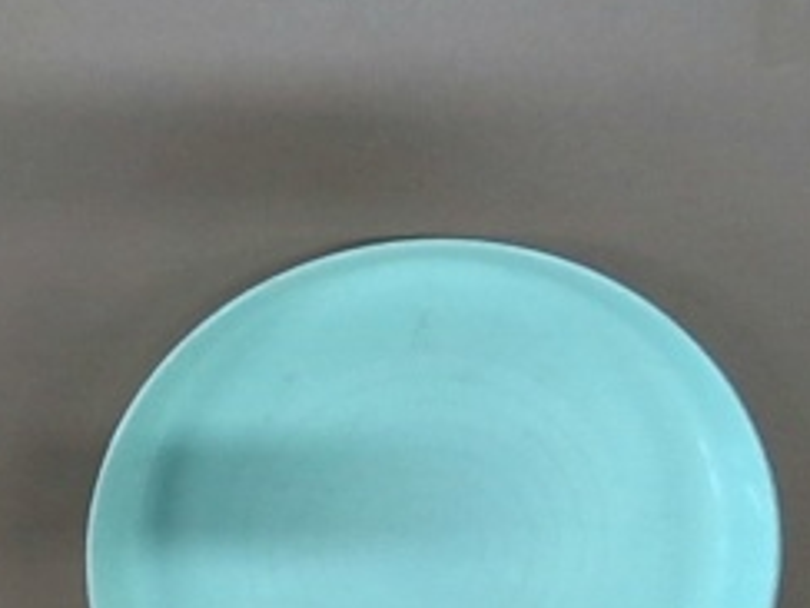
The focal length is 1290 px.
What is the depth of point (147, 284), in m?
0.34
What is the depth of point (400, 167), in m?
0.33
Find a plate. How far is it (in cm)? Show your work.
Position in the image: (439, 526)
Edge pixels: (87, 553), (778, 553)
Apparent size = 778 - 87 = 691 px
Physical size ≈ 18.6 cm
Distance from the camera = focal length · physical size / apparent size = 1290 · 18.6 / 691 = 34.7 cm
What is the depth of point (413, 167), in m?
0.33
